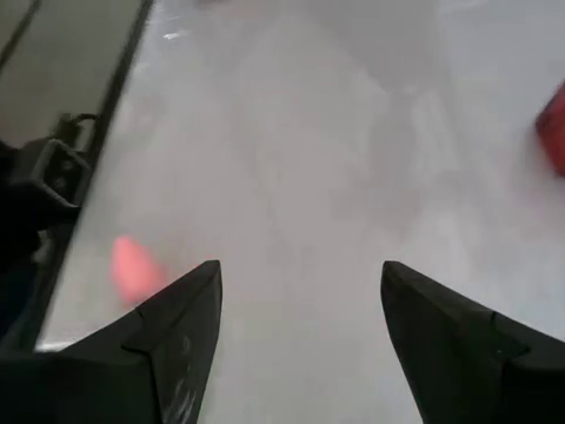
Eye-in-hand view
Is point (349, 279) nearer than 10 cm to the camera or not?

nope

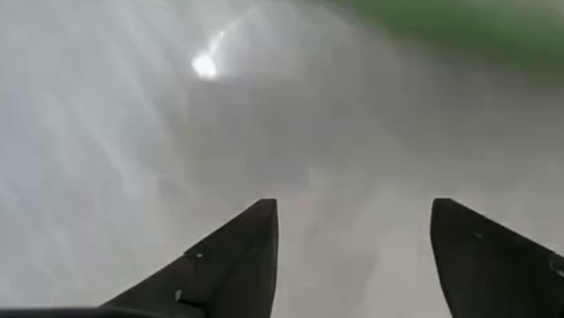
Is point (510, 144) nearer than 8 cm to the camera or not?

nope

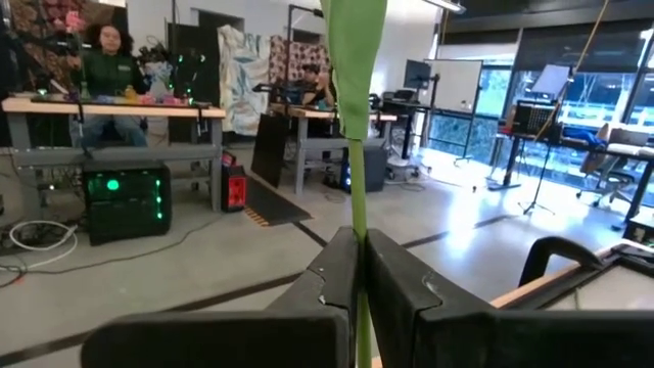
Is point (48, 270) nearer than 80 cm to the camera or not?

nope

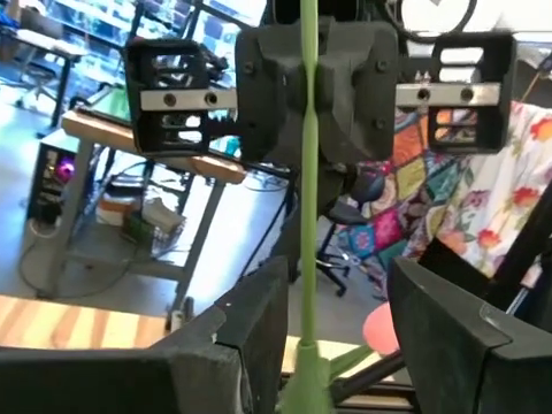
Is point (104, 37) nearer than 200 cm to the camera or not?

nope

